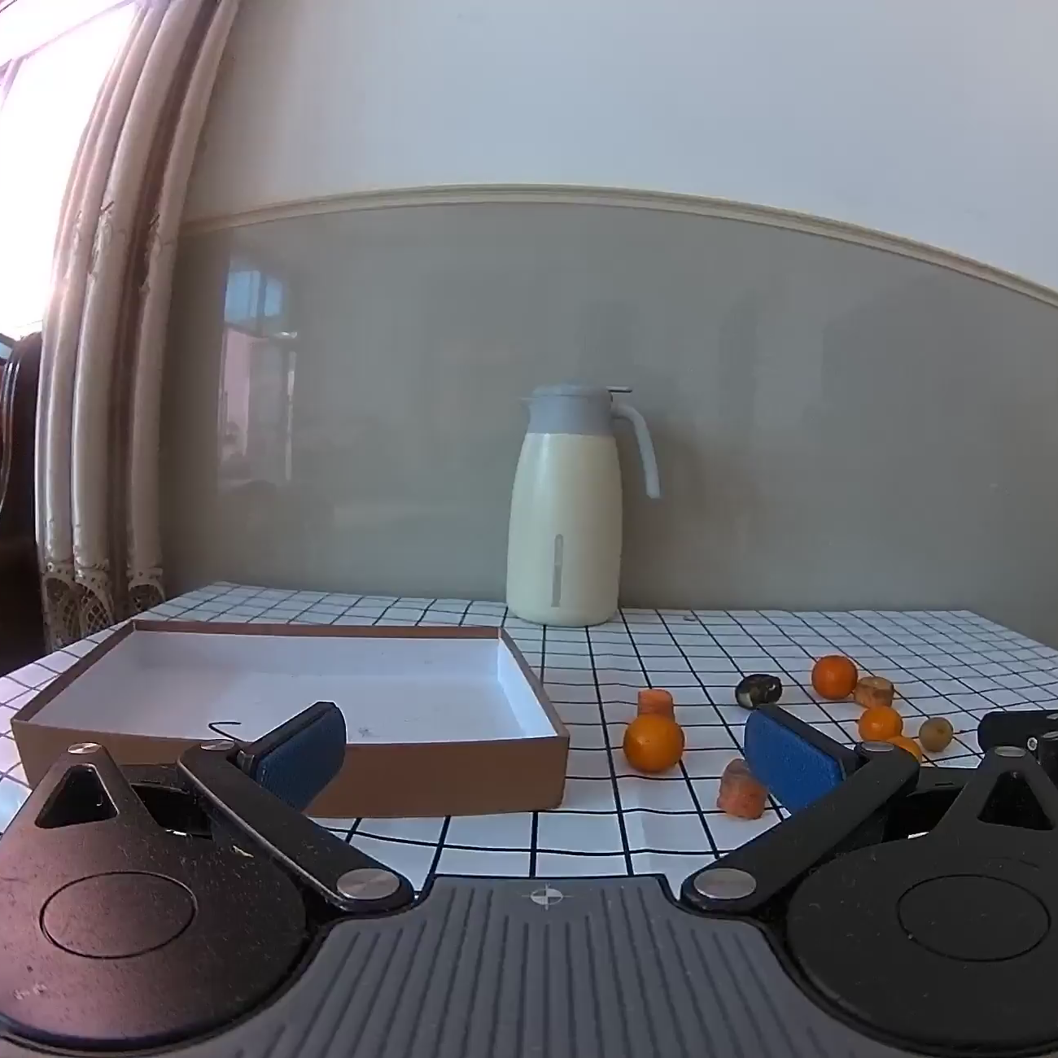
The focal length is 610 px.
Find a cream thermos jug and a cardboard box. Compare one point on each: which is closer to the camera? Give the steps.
Cream thermos jug: pixel (563, 534), depth ≈ 66.2 cm
Cardboard box: pixel (450, 718), depth ≈ 42.5 cm
Compare the depths: 42.5 < 66.2
Closer to the camera: cardboard box
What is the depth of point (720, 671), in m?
0.56
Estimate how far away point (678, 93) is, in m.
0.69
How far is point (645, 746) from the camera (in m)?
0.36
